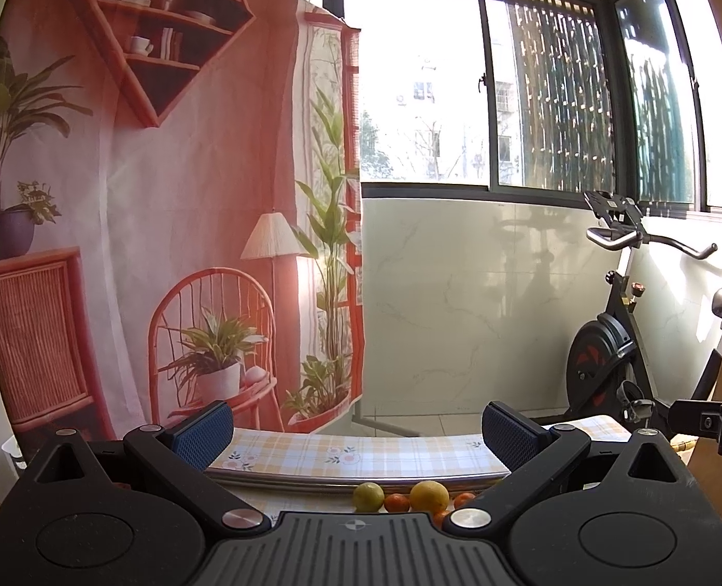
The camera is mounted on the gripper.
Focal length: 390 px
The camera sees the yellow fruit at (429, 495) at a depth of 48.9 centimeters.
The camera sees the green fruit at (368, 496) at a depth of 50.6 centimeters.
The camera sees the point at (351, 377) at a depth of 145.4 centimeters.
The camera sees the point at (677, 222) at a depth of 112.6 centimeters.
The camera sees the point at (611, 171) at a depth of 165.4 centimeters.
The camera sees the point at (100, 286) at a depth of 62.5 centimeters.
